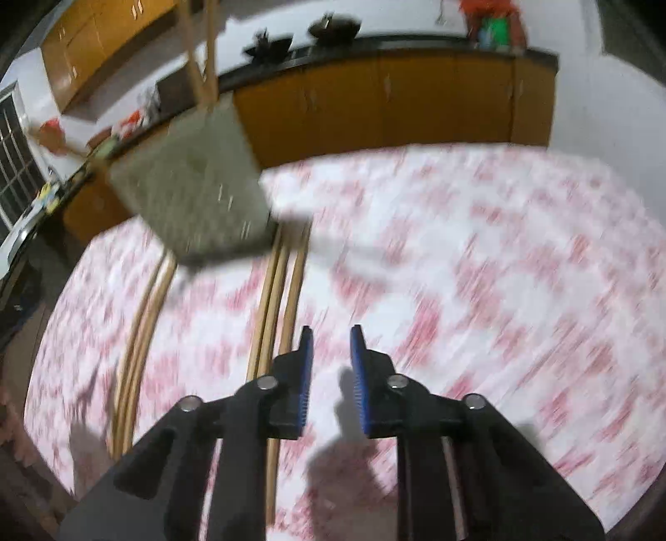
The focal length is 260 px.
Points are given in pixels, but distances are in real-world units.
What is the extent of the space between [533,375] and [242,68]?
2067mm

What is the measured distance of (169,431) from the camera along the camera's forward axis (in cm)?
5.3

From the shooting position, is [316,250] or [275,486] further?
[316,250]

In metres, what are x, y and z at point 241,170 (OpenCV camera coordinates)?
(-0.074, -0.082, 0.189)

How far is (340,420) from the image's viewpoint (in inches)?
5.46

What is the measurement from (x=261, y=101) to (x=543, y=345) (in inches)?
57.14

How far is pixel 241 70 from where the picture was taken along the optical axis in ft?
4.313

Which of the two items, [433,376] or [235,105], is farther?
[235,105]

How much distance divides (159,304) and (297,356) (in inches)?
8.80

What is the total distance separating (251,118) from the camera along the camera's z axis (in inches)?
45.99

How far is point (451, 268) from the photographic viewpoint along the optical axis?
194 mm

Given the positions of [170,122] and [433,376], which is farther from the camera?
[170,122]

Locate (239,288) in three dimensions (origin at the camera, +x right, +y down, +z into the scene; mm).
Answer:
(-86, 15, 226)

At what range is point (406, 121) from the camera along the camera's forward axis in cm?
118.5

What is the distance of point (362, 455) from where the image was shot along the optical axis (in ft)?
0.397

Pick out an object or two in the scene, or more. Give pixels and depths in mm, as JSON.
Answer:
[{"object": "holder", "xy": [192, 192], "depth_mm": 190}]

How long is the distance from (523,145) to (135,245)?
1952 millimetres

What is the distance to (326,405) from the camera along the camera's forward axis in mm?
147
